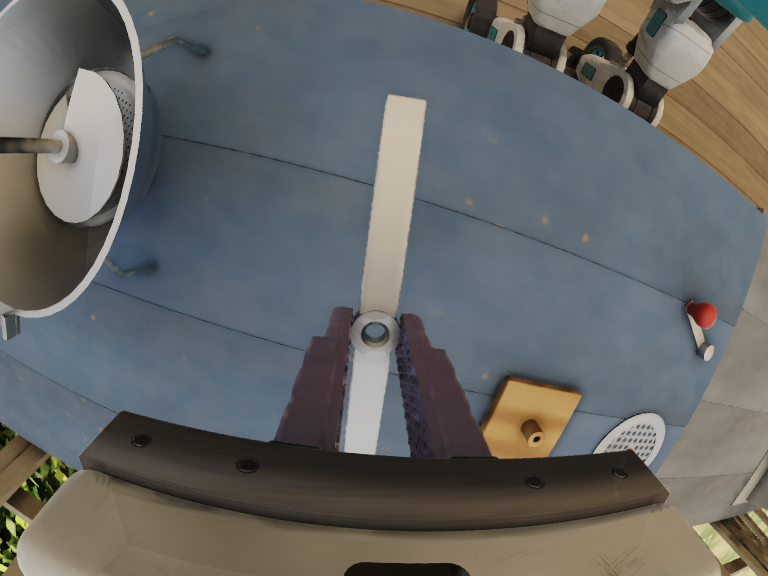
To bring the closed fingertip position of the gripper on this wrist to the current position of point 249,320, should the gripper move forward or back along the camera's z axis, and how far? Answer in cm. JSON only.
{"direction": "forward", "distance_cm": 10.5}

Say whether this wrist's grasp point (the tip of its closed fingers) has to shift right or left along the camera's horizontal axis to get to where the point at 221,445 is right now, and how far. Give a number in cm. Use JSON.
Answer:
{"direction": "left", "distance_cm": 2.8}

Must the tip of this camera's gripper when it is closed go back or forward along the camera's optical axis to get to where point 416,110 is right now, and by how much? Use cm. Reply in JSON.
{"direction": "back", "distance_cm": 3.8}

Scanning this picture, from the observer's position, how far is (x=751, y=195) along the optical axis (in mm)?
1086

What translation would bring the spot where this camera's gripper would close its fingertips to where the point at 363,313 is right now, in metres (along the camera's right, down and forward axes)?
(-0.005, -0.010, -0.012)

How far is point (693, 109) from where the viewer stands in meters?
0.994

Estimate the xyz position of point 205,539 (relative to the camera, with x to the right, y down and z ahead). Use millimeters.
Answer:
(-27, 39, 45)

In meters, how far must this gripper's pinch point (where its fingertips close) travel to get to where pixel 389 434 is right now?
0.185

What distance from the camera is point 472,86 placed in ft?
0.876

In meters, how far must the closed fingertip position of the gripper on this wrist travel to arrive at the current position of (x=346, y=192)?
0.129

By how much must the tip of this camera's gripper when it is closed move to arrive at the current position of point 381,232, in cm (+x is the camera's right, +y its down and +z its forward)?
(0.4, -5.1, -2.2)

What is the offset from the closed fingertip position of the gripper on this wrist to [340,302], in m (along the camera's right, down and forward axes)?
(-0.031, -0.011, 0.104)

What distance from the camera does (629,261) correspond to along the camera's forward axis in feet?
1.019

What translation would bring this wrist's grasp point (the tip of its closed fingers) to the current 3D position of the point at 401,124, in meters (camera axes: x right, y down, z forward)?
(0.013, -0.102, -0.036)

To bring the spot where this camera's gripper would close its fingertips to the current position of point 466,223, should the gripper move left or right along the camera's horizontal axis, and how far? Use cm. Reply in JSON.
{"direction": "right", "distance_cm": 7.1}

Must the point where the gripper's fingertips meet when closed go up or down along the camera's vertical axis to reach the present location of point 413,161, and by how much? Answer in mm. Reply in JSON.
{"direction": "up", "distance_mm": 85}

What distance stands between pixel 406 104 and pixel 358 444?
192 millimetres

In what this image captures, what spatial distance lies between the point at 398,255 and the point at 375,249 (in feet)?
0.039

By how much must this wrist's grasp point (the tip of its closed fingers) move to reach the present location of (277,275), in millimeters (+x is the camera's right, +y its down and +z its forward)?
(-82, -34, 96)
